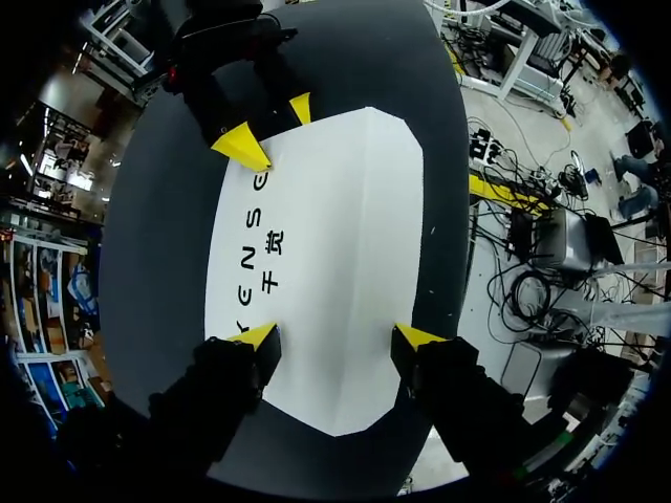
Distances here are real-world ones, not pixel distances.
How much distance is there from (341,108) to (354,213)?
0.557 ft

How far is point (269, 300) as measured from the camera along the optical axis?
121mm

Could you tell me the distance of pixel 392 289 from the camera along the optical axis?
0.378ft

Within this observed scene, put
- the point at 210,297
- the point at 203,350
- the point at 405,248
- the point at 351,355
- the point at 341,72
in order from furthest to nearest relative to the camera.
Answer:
the point at 341,72, the point at 210,297, the point at 405,248, the point at 351,355, the point at 203,350

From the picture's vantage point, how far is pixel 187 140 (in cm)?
24.9

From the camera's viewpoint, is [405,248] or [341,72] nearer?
[405,248]

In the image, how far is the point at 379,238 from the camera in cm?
10.7

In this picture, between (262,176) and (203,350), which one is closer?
(203,350)

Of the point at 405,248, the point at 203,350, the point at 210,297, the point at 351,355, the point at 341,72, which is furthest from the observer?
the point at 341,72

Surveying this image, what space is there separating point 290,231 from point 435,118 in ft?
0.631

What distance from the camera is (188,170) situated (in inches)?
9.38

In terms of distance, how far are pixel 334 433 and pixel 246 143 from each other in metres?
0.180

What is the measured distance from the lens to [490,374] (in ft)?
2.217

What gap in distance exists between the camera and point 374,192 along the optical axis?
10.7 centimetres

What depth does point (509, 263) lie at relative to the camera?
0.728 meters

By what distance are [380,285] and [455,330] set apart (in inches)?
4.45

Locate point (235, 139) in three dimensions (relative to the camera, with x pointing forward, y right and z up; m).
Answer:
(0.113, -0.062, 0.065)

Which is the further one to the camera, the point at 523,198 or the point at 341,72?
the point at 523,198

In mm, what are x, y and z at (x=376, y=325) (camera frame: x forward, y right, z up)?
(107, 20, -40)

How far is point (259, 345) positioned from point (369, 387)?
2.58 inches

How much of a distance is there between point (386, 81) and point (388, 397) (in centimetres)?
30.6

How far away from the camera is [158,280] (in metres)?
0.229

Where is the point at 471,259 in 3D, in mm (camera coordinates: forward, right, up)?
(786, 546, -52)
